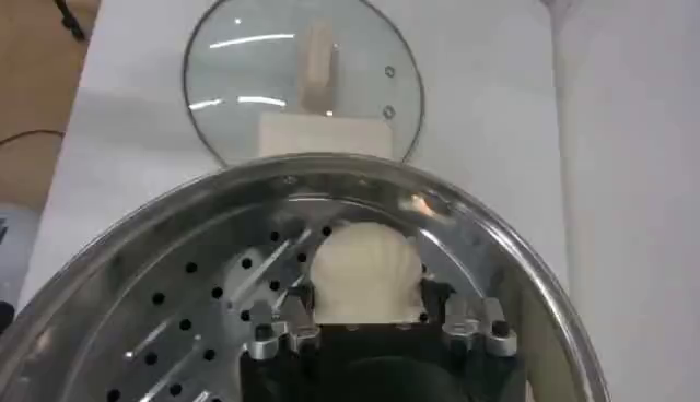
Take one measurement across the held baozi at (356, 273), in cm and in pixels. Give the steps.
Real span ≈ 6.1 cm
Endpoints: (310, 273), (422, 273)
Span in pixels = 422 - 310 = 112 px
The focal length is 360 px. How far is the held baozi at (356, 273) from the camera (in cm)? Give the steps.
Distance from the camera = focal length · real span / span in pixels = 360 · 6.1 / 112 = 19.6 cm
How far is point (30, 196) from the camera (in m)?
0.939
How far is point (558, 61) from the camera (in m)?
0.532
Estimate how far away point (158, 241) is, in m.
0.192
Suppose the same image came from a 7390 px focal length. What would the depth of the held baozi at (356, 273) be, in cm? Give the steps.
Distance from the camera = focal length · real span / span in pixels = 7390 · 6.1 / 112 = 402.5 cm
